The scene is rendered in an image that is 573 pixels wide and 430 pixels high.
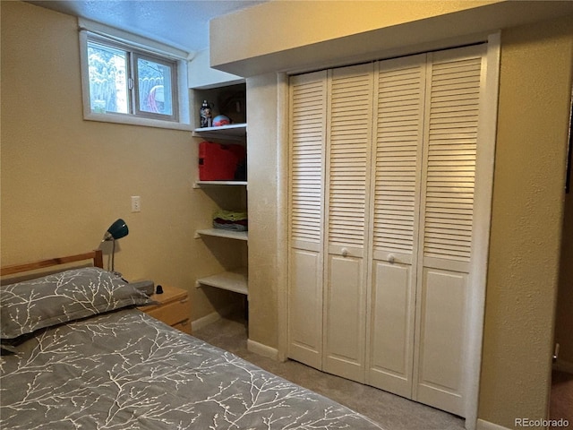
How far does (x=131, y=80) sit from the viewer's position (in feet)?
9.08

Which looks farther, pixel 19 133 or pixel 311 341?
pixel 311 341

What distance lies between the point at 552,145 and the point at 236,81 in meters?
2.06

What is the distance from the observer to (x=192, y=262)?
3201mm

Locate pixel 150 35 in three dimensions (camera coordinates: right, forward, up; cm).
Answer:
(-98, 270, 130)

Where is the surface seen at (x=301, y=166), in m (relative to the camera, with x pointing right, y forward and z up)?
(0.10, 2.51, 0.33)

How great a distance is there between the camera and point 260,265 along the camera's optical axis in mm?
2744

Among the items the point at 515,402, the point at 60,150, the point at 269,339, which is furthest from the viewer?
the point at 269,339

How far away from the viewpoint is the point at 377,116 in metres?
2.21

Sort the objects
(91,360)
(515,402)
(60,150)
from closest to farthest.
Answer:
(91,360), (515,402), (60,150)

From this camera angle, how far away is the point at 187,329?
8.68 ft

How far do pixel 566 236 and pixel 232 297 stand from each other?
8.92ft

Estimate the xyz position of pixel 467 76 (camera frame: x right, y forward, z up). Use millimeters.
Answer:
(938, 1930, 716)

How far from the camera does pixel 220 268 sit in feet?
11.4

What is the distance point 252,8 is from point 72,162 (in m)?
1.47

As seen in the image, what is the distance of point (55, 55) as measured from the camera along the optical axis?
2.27m

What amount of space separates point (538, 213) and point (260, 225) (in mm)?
1670

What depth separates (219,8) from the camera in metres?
2.24

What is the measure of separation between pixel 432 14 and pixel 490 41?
0.38 meters

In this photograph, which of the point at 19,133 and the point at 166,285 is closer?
the point at 19,133

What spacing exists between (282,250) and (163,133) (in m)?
1.32

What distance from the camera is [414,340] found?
2.19 metres

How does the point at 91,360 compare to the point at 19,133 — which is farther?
the point at 19,133
